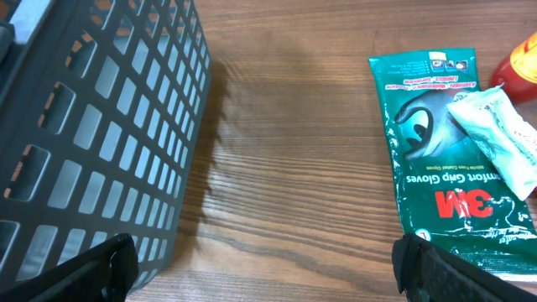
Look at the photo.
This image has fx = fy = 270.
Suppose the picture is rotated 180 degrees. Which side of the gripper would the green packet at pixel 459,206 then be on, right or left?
Left

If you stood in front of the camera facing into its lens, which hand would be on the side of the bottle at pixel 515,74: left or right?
Left

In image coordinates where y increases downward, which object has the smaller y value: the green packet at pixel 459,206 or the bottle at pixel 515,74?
The bottle

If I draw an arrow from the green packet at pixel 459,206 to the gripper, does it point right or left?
Left

